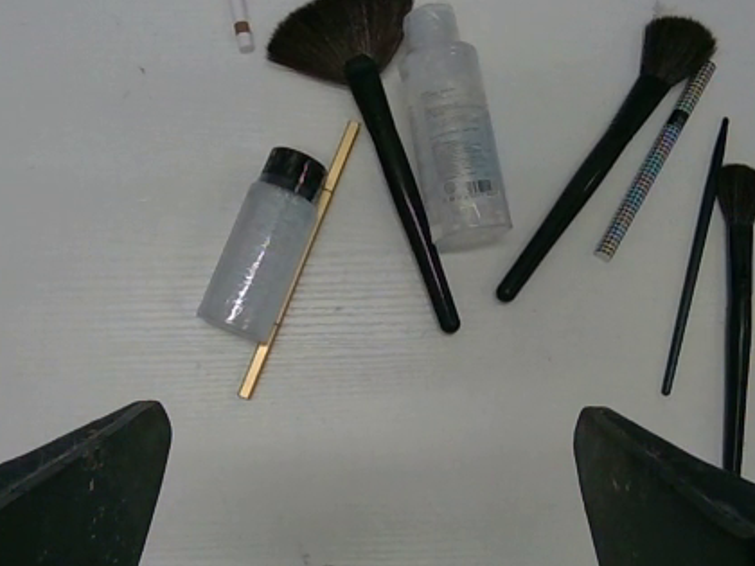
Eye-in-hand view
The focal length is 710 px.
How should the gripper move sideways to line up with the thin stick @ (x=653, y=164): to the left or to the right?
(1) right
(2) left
1
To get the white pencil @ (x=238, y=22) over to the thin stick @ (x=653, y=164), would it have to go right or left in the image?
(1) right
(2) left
1
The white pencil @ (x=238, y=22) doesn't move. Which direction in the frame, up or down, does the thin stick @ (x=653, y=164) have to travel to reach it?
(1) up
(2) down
1
